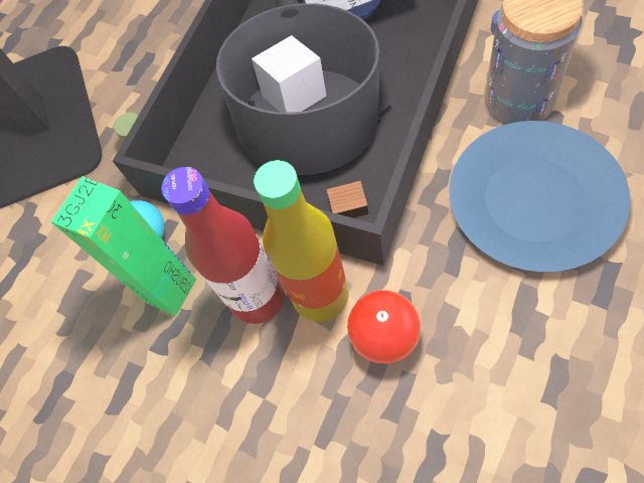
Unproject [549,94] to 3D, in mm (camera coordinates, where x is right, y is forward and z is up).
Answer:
(239, 635, 154)

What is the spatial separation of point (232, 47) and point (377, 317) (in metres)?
0.339

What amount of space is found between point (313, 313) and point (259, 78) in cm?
28.9

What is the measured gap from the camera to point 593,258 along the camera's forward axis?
587 mm

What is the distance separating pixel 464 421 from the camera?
1.829ft

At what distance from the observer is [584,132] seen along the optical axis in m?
0.669

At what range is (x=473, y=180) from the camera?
650 mm

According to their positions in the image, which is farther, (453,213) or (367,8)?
(367,8)

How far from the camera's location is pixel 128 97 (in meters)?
0.781

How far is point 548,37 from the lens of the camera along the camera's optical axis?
1.835ft

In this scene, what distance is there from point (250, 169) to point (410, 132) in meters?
0.198

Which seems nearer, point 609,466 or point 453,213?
point 609,466

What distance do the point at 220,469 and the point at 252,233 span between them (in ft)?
0.755

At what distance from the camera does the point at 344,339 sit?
1.987 feet

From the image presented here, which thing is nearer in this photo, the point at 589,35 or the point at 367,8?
the point at 589,35

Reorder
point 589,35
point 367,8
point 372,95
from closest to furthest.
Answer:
point 372,95 → point 589,35 → point 367,8

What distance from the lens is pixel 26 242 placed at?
27.81 inches

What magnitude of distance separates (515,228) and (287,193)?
30.8 centimetres

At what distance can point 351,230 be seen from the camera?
22.93 inches

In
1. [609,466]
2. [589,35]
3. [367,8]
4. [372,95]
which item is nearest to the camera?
[609,466]

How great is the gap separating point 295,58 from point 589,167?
0.337m

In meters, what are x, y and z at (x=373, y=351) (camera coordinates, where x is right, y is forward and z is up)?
(0.047, 0.547, -0.099)

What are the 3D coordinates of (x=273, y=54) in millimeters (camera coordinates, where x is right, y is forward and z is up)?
(-55, 684, 210)
